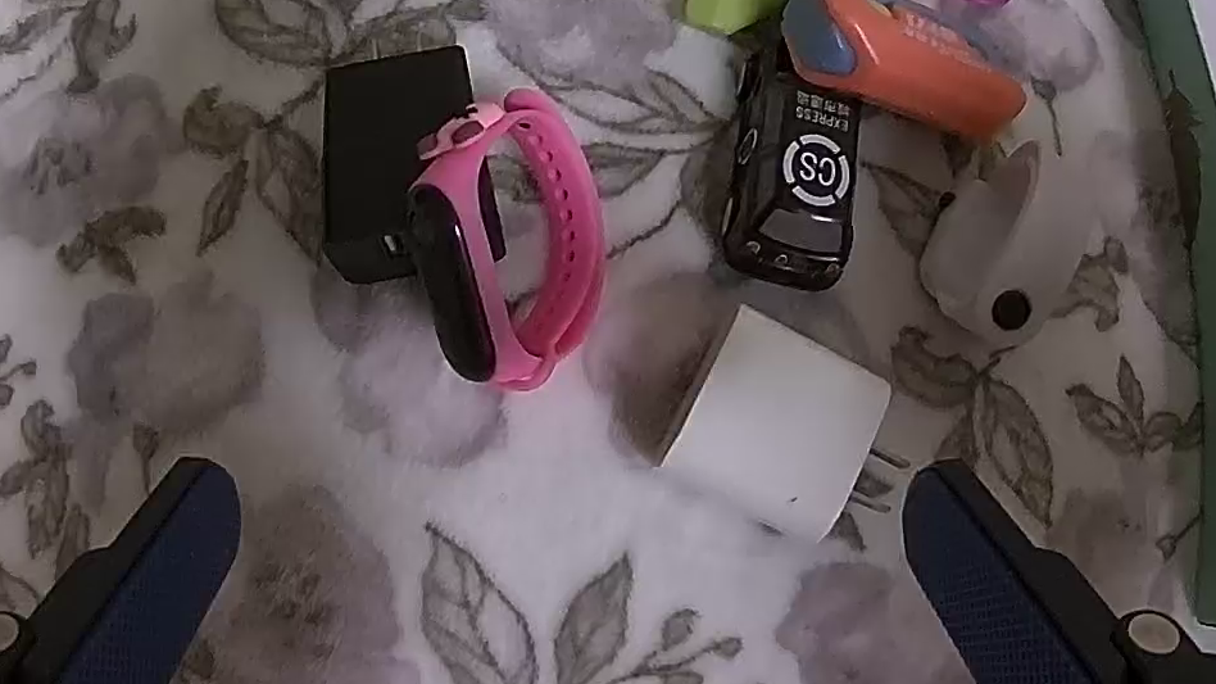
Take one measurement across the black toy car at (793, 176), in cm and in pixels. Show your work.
Actual size ≈ 5.1 cm
Edge pixels: (779, 282), (807, 82)
Size in the image = √((807 - 779)² + (282 - 82)²) = 202 px
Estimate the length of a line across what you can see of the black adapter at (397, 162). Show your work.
Actual size ≈ 5.6 cm
Edge pixels: (395, 277), (399, 55)
Size in the image = √((399 - 395)² + (277 - 55)²) = 222 px
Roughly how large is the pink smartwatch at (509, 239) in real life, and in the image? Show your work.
Actual size ≈ 6.2 cm
Edge pixels: (466, 110), (552, 369)
Size in the image = √((552 - 466)² + (369 - 110)²) = 273 px
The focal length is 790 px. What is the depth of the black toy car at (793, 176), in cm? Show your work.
Distance from the camera = focal length × actual size / size in the image = 790 × 5.1 / 202 = 19.9 cm
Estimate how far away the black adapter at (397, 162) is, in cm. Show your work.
Distance from the camera = focal length × actual size / size in the image = 790 × 5.6 / 222 = 19.9 cm
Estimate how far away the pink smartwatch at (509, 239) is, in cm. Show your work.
Distance from the camera = focal length × actual size / size in the image = 790 × 6.2 / 273 = 17.9 cm
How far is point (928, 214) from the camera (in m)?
0.209
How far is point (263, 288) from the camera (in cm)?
19.9
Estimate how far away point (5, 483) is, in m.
0.178
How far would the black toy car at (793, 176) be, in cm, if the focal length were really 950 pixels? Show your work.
Distance from the camera = focal length × actual size / size in the image = 950 × 5.1 / 202 = 24.0 cm
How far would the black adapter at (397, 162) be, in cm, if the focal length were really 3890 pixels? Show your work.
Distance from the camera = focal length × actual size / size in the image = 3890 × 5.6 / 222 = 98.1 cm
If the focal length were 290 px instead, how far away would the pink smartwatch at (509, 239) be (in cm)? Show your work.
Distance from the camera = focal length × actual size / size in the image = 290 × 6.2 / 273 = 6.6 cm
